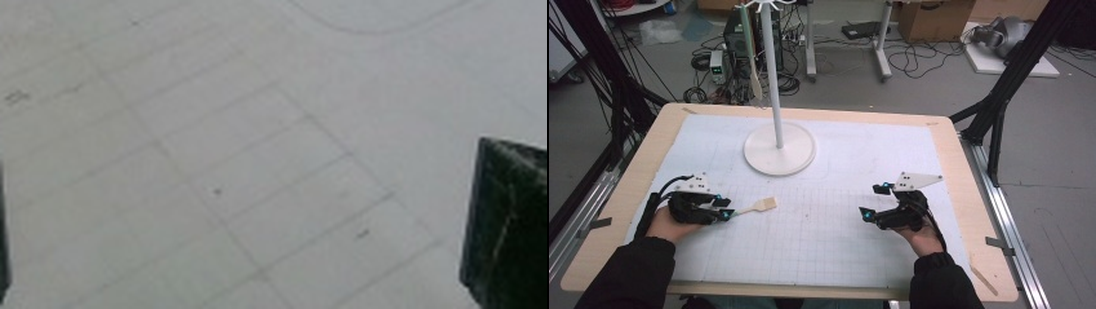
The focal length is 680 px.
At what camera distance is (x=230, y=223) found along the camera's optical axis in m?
0.201

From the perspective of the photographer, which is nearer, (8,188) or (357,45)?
(8,188)

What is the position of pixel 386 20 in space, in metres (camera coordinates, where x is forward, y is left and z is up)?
(0.265, -0.041, 0.051)

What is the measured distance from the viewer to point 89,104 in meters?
0.231

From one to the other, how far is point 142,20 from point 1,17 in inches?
2.29

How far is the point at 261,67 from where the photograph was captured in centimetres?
24.6

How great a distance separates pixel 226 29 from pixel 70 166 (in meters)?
0.084

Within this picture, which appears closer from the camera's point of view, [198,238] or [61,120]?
[198,238]

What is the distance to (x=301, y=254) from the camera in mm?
196

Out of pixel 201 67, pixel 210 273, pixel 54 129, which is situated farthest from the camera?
pixel 201 67

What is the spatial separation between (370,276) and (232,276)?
1.47 inches

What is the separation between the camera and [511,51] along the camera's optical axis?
0.838ft

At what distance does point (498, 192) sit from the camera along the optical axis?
0.100m

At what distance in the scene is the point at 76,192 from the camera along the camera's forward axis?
0.206 meters

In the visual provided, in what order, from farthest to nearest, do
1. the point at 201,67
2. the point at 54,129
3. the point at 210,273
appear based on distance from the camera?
the point at 201,67 > the point at 54,129 > the point at 210,273

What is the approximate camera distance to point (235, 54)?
25.0 centimetres

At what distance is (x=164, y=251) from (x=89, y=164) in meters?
0.042

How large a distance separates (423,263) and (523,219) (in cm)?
10.4

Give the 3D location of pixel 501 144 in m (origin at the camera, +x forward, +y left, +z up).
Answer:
(0.101, -0.031, 0.001)

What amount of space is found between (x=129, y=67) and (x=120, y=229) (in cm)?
7.2

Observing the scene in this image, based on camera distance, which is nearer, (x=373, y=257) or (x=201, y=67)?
(x=373, y=257)

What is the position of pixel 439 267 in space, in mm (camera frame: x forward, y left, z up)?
(195, -44, -31)

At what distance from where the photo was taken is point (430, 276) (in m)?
0.193
